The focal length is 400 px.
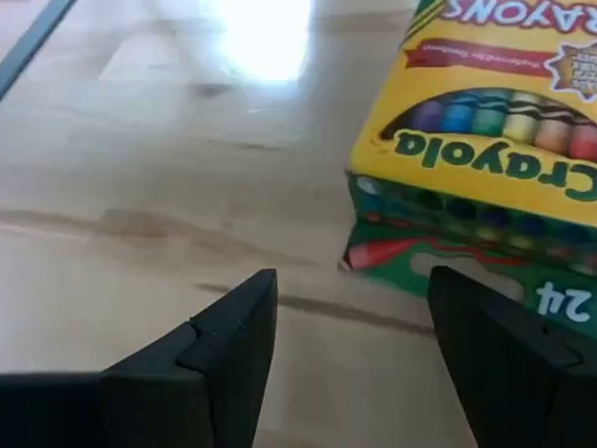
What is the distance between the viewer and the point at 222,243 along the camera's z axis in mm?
139

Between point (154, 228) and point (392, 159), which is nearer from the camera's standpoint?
point (392, 159)

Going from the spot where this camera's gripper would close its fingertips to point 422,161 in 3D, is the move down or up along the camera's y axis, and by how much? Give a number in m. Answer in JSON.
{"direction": "up", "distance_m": 0.034}

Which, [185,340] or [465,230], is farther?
[465,230]

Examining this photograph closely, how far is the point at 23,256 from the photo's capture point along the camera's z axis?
162 mm

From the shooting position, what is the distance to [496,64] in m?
0.11

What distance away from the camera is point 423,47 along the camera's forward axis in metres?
0.12

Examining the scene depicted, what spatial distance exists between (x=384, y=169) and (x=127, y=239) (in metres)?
0.10

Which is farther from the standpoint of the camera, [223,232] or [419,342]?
[223,232]

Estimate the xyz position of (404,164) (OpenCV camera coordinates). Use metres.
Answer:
(0.027, -0.015, 0.101)

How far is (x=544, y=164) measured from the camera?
9.0 centimetres

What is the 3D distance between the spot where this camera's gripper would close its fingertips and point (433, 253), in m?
0.02

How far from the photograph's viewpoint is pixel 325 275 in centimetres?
12.3

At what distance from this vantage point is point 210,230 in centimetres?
14.3

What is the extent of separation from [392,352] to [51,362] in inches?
4.32

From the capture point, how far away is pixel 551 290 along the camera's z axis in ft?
0.33

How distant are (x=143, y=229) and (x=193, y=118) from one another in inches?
2.04

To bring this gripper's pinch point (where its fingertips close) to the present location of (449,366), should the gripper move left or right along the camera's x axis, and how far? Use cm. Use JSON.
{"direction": "right", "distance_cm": 1.8}

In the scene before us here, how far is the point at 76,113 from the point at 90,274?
0.293 feet

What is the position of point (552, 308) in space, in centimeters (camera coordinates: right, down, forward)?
(6.5, 2.1, 9.8)

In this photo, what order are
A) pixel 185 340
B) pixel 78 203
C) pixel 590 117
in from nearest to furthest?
1. pixel 185 340
2. pixel 590 117
3. pixel 78 203

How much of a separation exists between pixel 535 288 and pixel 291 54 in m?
0.13

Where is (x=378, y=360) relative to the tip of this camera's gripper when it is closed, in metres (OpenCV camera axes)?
(0.004, 0.018, -0.001)

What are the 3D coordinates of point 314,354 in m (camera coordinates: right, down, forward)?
(0.004, 0.036, 0.113)

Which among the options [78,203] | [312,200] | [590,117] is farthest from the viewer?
[78,203]

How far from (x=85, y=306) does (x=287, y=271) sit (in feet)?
0.24

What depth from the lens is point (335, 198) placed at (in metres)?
0.14
